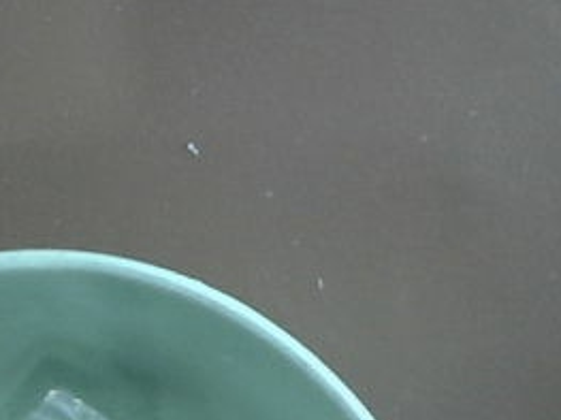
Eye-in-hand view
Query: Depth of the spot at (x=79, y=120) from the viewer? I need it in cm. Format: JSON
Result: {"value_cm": 21.7}
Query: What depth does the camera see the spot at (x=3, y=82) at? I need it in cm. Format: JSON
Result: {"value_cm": 21.9}
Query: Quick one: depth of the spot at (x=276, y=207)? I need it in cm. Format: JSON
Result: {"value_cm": 21.3}
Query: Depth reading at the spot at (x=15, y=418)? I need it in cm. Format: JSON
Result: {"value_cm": 20.8}
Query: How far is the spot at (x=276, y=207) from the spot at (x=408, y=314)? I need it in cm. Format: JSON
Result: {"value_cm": 3.6}
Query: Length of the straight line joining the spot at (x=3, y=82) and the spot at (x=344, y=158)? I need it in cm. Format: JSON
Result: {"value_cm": 7.8}
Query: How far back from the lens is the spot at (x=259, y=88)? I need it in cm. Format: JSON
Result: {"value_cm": 21.4}
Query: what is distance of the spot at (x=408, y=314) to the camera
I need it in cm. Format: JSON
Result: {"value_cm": 21.0}
